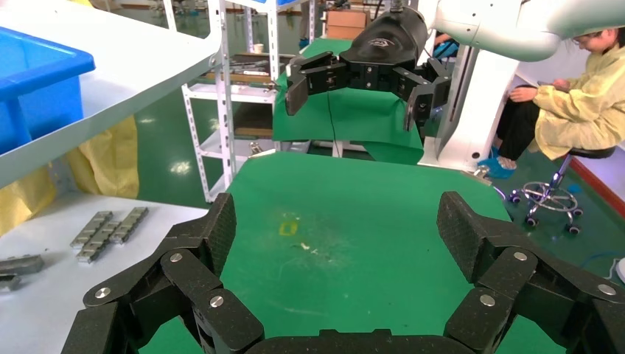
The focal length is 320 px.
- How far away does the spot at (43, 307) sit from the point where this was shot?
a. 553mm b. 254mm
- a.
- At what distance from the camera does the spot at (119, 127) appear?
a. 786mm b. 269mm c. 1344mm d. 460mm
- a.
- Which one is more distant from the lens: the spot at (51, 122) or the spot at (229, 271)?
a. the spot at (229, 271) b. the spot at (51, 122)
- a.
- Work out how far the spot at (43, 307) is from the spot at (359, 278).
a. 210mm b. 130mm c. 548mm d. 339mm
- c.
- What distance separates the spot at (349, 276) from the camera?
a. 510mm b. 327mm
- a.
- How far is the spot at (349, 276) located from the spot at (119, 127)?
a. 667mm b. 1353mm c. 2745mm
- a.
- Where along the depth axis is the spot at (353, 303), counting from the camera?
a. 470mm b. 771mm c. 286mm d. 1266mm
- a.
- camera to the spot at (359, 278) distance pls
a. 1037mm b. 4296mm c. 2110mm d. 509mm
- d.
